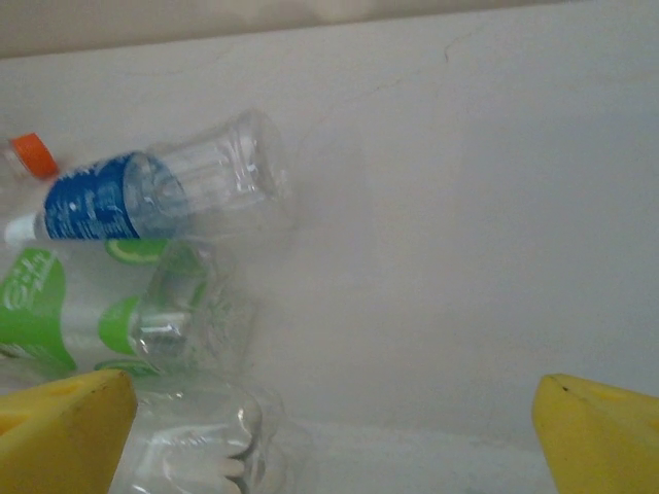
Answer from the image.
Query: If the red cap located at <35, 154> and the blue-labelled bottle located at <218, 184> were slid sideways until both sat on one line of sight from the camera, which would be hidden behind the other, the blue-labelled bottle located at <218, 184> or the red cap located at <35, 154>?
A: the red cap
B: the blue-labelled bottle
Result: A
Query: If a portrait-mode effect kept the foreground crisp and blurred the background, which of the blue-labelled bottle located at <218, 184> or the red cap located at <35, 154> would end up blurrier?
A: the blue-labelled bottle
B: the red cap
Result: B
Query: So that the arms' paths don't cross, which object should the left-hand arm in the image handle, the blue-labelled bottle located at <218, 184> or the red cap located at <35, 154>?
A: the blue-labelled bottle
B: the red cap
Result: B
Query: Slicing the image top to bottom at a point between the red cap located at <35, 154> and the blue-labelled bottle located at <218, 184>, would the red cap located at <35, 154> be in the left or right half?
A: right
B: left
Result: B
